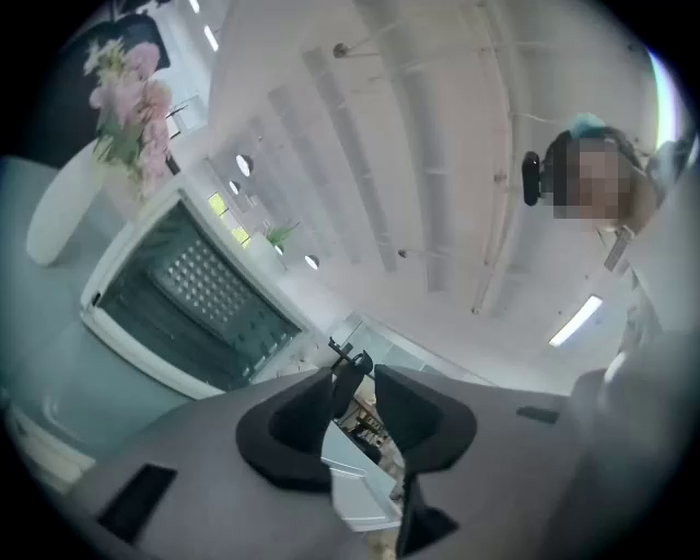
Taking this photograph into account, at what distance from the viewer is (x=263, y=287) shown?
9.96 inches

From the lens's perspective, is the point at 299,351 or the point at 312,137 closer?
the point at 299,351

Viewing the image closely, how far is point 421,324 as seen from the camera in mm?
3539

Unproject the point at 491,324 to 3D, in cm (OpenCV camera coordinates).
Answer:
(308.7, 88.0, 299.6)

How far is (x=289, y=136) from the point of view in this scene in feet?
9.186

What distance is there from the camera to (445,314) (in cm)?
347.9

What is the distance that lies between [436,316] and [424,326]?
378mm

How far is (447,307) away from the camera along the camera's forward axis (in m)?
3.559

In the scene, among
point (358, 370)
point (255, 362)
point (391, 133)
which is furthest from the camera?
point (391, 133)

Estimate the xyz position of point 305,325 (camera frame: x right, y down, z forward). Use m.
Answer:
(-0.096, 0.084, 0.329)

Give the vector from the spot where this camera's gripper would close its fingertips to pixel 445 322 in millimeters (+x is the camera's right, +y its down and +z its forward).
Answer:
(2076, 784, 3271)

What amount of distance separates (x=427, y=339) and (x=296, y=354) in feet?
11.763

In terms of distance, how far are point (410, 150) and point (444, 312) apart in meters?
3.309

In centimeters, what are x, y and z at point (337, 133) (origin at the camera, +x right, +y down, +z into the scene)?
(-27.4, -275.1, 239.6)

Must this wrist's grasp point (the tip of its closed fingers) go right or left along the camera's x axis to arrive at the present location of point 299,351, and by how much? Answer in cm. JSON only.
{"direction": "left", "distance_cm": 12.3}

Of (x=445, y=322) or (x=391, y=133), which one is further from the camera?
(x=445, y=322)

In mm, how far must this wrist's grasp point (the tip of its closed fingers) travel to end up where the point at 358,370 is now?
1349

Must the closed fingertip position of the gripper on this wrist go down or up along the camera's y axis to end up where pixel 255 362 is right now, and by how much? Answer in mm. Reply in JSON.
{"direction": "down", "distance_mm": 123}

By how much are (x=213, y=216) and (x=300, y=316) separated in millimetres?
226

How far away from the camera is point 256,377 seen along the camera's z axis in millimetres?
295

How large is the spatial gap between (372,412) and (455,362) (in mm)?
2309

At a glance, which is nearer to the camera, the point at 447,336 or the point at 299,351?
the point at 299,351

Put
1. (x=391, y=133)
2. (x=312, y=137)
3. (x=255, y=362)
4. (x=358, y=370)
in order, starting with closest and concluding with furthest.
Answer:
1. (x=255, y=362)
2. (x=358, y=370)
3. (x=391, y=133)
4. (x=312, y=137)

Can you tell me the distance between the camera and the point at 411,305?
12.704 feet

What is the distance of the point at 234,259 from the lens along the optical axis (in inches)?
8.53

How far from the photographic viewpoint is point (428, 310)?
368.0 centimetres
